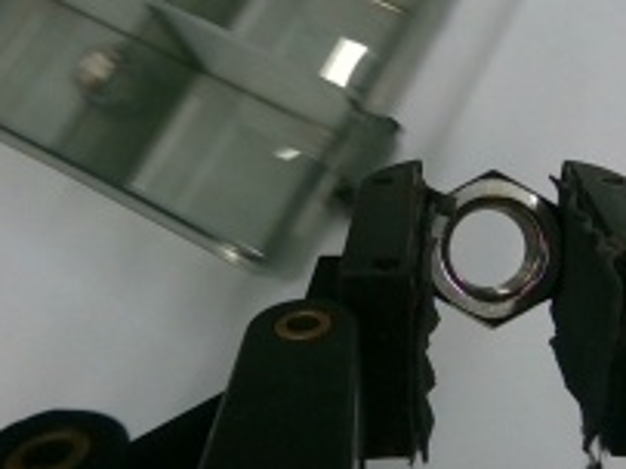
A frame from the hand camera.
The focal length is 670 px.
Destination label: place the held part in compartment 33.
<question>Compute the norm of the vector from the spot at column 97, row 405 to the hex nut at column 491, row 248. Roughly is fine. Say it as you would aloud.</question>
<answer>One hundred twenty-three millimetres</answer>
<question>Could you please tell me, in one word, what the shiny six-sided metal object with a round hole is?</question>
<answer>Nut</answer>
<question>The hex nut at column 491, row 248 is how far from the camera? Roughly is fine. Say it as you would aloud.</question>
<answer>One hundred ninety-four millimetres</answer>
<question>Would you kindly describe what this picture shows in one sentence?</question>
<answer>A black gripper holds a shiny metal hex nut between its jaws above a pale surface, with a clear divided plastic box nearby.</answer>
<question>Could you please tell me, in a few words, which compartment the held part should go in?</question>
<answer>Compartment 33</answer>
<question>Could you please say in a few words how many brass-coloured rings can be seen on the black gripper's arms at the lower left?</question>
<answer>Two rings</answer>
